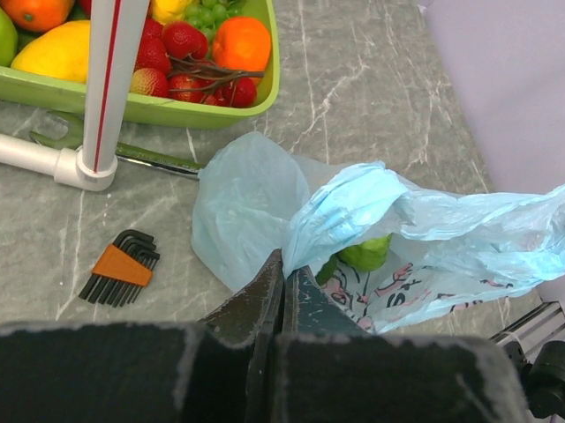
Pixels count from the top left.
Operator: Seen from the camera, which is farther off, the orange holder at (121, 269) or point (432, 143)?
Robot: point (432, 143)
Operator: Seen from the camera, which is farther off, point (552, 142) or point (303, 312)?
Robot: point (552, 142)
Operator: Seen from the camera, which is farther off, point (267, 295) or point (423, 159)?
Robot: point (423, 159)
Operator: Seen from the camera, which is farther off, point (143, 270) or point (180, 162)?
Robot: point (180, 162)
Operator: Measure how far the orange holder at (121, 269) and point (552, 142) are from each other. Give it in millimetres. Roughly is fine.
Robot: about 764 millimeters
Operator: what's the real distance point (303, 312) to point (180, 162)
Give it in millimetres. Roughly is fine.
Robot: about 387 millimeters
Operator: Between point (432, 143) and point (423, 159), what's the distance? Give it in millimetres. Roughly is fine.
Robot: about 53 millimeters
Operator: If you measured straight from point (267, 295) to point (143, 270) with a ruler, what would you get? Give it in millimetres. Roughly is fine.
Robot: about 314 millimeters
